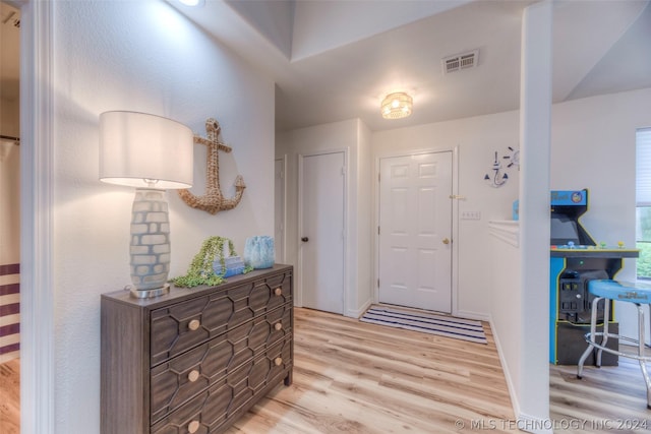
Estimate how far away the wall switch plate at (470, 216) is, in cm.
294.6
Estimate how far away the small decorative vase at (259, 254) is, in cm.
164.2
